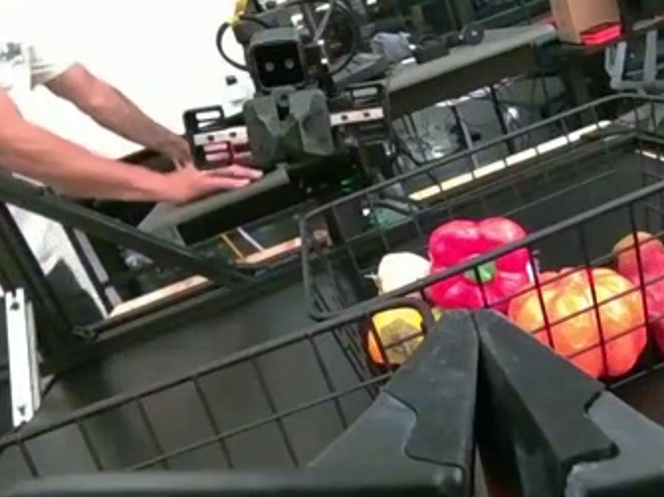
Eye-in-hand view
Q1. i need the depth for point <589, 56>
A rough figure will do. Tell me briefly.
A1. About 2.6m.

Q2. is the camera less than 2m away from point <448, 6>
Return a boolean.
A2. True

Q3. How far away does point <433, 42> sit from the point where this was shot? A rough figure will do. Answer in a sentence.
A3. It's 1.2m away.

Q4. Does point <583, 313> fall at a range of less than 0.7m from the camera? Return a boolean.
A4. True

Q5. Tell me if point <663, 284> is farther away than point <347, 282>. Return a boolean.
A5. False

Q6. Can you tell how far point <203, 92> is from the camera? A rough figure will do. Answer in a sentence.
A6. That's 3.3m.

